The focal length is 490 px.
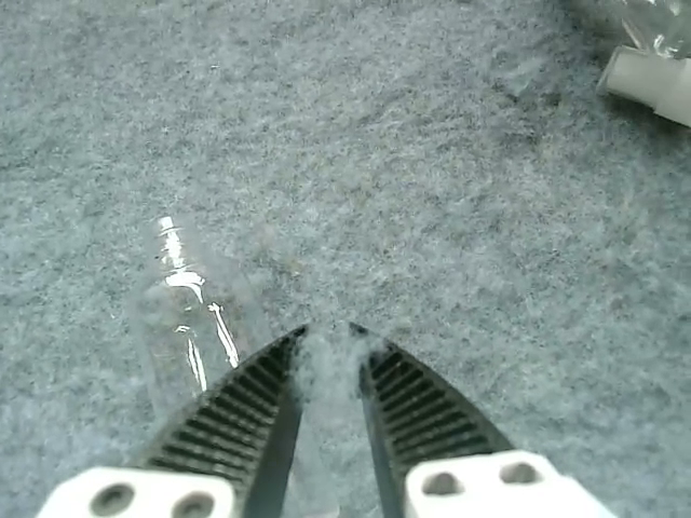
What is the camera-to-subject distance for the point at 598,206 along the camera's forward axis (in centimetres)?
18.9

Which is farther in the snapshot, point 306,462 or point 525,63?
point 525,63

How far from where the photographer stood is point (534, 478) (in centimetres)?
7.8

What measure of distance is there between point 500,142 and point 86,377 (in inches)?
7.32

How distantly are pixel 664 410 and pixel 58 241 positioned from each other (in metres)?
0.237

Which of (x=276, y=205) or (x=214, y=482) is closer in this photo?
(x=214, y=482)

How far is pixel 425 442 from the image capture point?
89mm

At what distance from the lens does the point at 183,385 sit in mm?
180

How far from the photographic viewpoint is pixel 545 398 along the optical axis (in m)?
0.168

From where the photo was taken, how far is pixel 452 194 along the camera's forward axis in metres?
0.195

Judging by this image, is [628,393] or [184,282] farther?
[184,282]

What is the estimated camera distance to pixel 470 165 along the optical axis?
0.199m

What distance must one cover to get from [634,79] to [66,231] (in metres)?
0.241

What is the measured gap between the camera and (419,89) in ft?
0.697

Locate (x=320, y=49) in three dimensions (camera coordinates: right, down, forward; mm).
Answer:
(-12, -95, 224)

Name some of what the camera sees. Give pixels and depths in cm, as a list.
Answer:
- loose bottle [183,312]: 18.9 cm

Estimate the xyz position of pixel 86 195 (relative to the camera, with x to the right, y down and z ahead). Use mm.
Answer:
(-111, -26, 210)

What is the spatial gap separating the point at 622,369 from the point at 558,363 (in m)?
0.021
